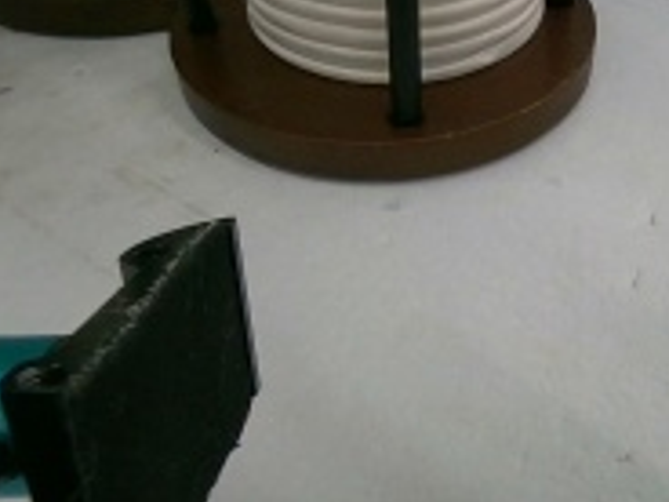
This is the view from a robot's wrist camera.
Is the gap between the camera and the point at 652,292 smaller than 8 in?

yes

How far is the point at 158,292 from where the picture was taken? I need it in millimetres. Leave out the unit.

85

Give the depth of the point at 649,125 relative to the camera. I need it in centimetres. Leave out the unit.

18.5

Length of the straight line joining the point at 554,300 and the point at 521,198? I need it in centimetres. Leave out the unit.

3.1

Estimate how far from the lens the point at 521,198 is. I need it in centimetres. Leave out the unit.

17.1

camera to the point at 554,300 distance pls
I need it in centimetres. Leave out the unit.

14.9

